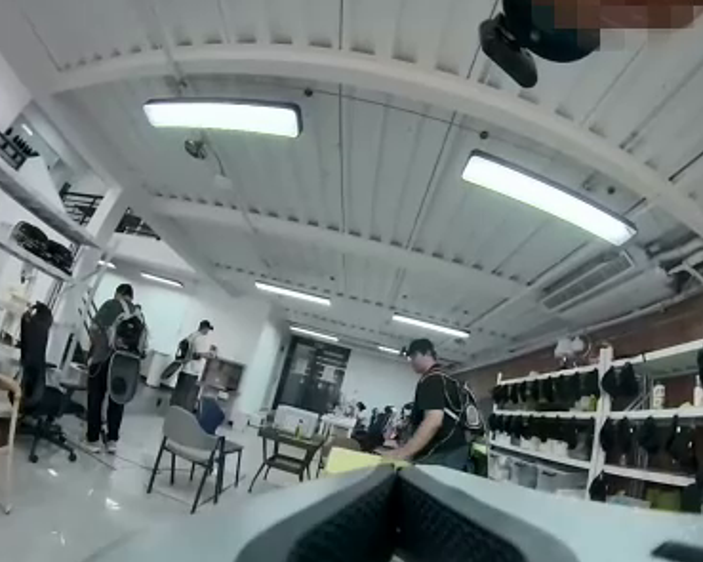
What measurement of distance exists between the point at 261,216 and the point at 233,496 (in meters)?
2.922

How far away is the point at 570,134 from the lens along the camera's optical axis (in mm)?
1297

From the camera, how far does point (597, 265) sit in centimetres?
202.2

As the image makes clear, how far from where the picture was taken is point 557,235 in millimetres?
2225

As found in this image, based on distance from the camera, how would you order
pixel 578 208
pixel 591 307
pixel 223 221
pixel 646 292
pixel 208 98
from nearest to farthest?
1. pixel 578 208
2. pixel 208 98
3. pixel 646 292
4. pixel 591 307
5. pixel 223 221

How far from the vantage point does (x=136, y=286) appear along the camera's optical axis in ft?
15.660

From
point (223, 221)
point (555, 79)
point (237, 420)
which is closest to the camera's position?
point (555, 79)

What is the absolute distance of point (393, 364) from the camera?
4610mm

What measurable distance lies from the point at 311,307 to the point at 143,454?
305.5cm

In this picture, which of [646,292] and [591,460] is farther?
[646,292]

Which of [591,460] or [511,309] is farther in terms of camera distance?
[511,309]

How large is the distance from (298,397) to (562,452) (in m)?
3.764

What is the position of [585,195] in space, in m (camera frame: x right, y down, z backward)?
(1.708, -0.714, -1.737)

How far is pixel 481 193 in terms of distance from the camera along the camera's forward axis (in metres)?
2.169

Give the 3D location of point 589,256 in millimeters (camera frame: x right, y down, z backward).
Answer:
(2230, -318, -2212)

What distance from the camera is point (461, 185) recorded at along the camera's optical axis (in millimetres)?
2167

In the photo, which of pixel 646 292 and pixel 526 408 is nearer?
pixel 646 292

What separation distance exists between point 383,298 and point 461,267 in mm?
1661

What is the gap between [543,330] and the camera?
372.3cm

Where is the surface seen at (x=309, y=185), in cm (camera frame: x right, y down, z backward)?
(-39.8, -89.5, -271.8)

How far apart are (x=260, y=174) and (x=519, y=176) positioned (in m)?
2.249

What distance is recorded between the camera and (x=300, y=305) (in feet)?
15.358

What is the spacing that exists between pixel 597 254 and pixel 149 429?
5679 mm
